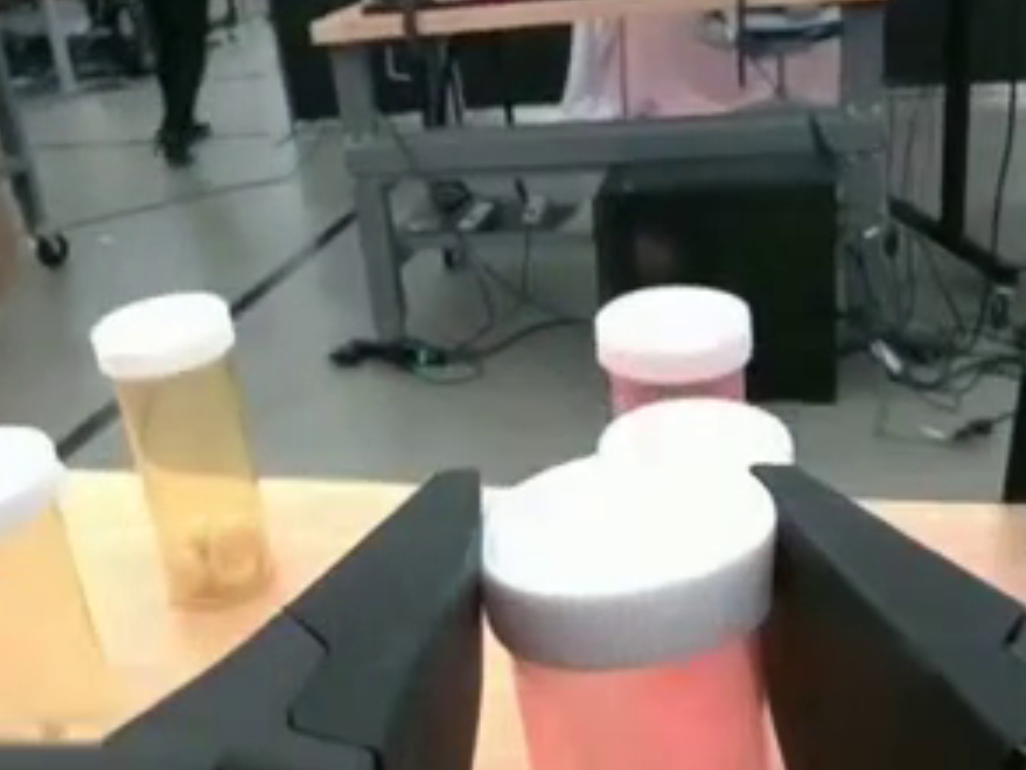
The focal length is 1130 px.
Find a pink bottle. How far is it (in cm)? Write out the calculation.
Position in the image: (628, 544)
Endpoints: (519, 704), (760, 697)
Size in pixels = √((760 - 519)² + (704 - 697)²) = 241 px
Actual size ≈ 2.0 cm
Distance = focal length × actual size / size in pixels = 1130 × 2.0 / 241 = 9.4 cm
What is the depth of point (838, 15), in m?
2.358
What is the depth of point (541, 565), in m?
0.093
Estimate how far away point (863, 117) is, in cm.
236.0
